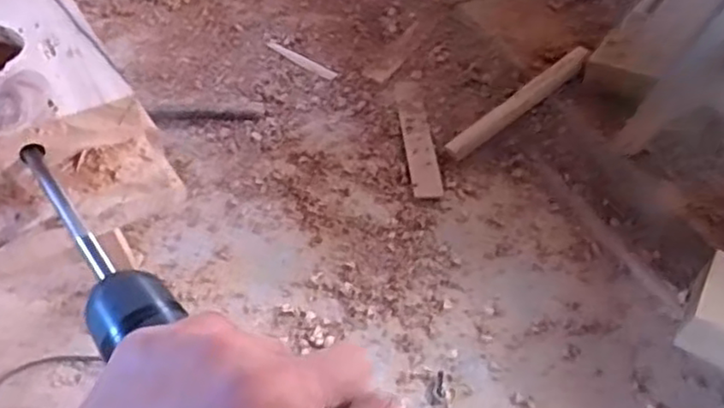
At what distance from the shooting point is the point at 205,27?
1636mm

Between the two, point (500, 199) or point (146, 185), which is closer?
point (146, 185)

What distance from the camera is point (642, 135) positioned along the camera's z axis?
1.28m

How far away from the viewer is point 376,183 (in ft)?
4.34

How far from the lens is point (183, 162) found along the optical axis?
1349 millimetres

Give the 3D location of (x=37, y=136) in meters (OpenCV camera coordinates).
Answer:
(-0.170, -0.035, 0.357)

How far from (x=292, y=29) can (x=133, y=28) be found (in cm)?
37.0

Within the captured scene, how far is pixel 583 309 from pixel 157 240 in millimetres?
744

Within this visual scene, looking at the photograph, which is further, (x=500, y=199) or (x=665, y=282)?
(x=500, y=199)

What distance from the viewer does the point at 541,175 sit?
1328 mm

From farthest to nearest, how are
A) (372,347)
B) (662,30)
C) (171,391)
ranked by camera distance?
(662,30) > (372,347) > (171,391)

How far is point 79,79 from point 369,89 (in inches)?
45.36

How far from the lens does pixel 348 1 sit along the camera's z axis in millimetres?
1719

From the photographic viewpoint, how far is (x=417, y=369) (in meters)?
1.06

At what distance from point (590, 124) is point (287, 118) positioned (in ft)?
2.00

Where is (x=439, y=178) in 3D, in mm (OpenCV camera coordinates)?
(150, -49, 1324)

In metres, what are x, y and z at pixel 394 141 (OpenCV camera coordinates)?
(0.066, -0.129, 1.401)

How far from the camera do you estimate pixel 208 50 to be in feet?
5.18

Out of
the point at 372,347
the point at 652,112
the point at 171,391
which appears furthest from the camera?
the point at 652,112

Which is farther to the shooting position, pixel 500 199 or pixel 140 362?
pixel 500 199

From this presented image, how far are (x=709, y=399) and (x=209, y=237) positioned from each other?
0.85 meters

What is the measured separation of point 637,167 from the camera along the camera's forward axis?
1266 mm

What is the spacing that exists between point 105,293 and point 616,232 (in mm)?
1099
